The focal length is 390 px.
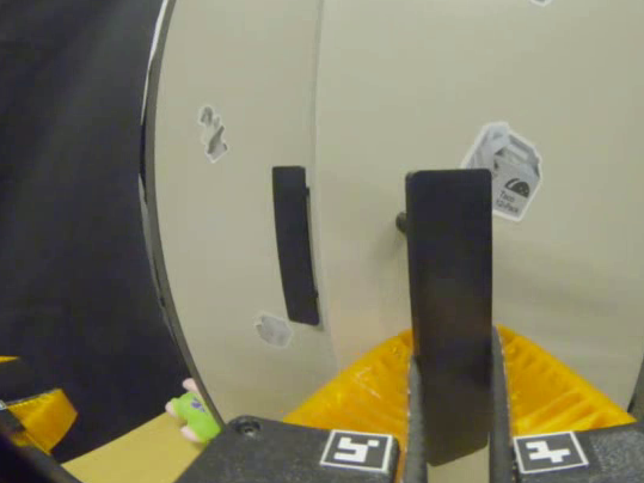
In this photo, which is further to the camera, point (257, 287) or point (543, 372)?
point (257, 287)

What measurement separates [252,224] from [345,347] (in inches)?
5.94

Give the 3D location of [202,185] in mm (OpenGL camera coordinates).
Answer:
(-126, 58, -383)

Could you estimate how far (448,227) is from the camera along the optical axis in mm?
120

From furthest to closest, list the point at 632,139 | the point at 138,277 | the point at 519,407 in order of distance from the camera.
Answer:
the point at 138,277
the point at 632,139
the point at 519,407

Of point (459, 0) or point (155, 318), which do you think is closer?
point (459, 0)

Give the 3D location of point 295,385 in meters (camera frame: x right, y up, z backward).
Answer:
(-0.041, -0.181, -0.407)

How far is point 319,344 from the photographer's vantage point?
0.371 m

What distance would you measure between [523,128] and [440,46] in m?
0.093

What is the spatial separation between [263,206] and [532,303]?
0.247 metres

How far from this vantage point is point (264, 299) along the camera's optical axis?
386 mm

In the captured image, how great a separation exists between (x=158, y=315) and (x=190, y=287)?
87.2cm

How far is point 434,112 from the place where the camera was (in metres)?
0.248

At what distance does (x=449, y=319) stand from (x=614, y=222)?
187 mm

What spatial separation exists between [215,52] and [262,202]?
0.182 meters

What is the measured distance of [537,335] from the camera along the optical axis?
25.8 centimetres

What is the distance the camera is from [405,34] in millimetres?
244

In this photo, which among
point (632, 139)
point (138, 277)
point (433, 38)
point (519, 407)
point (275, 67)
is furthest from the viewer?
point (138, 277)

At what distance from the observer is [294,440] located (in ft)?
0.252

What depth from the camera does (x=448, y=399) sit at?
131mm

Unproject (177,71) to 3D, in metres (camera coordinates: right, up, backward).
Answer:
(-0.178, 0.196, -0.372)

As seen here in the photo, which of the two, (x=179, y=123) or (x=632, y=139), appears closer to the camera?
(x=632, y=139)

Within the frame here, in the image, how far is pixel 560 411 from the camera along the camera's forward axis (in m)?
0.076
